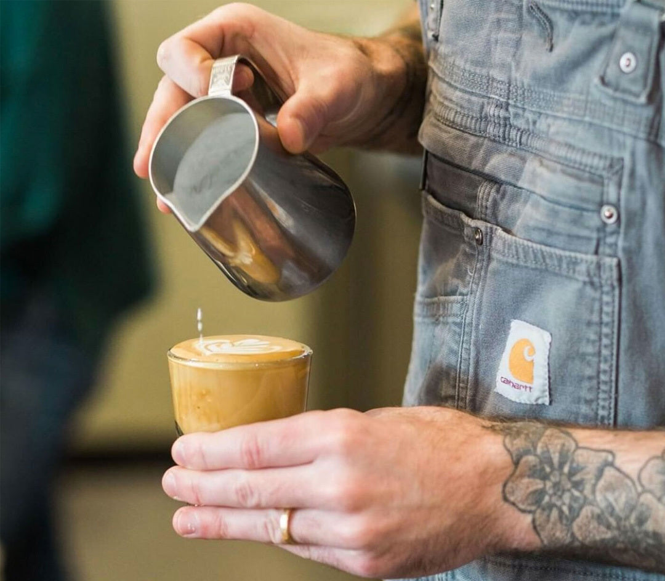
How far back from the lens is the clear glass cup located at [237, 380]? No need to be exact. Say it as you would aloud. sixty-seven centimetres
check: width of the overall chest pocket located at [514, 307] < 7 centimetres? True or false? false
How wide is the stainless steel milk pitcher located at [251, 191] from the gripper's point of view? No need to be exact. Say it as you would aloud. eight centimetres
